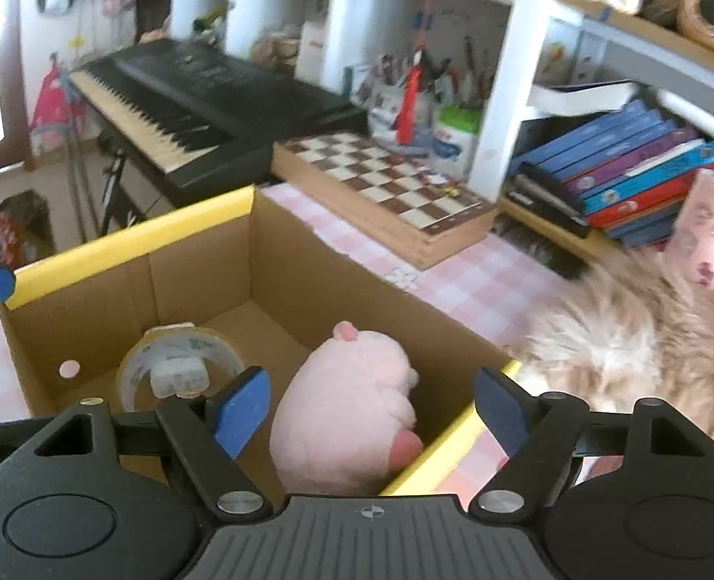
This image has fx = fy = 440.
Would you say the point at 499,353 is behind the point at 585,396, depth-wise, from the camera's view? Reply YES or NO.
NO
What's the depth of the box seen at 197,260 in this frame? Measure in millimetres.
323
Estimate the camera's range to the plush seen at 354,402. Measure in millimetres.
210
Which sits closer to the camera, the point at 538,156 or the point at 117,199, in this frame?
point at 538,156
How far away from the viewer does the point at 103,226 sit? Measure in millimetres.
1299
